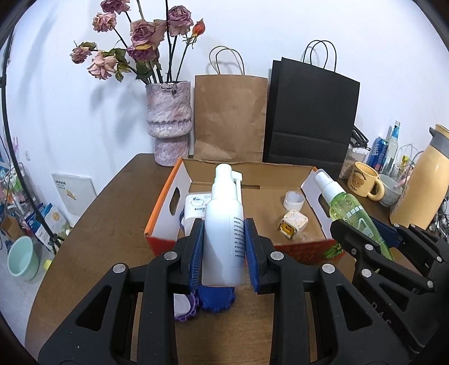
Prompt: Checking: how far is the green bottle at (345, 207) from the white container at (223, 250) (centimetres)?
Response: 11 cm

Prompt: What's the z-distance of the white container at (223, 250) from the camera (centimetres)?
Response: 10 cm

